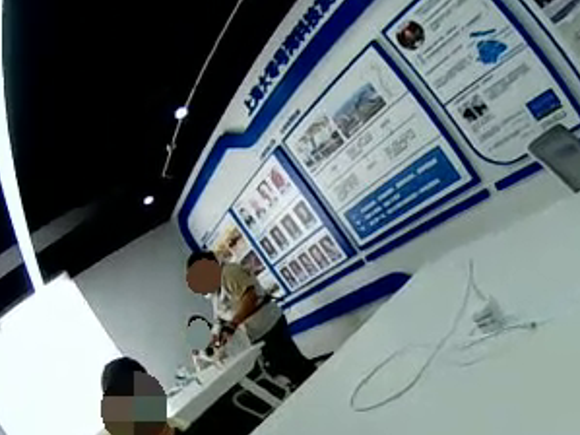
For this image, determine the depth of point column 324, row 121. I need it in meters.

About 2.87 metres

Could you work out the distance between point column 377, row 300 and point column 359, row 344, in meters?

About 2.46 metres

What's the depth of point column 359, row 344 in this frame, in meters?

About 0.90 metres

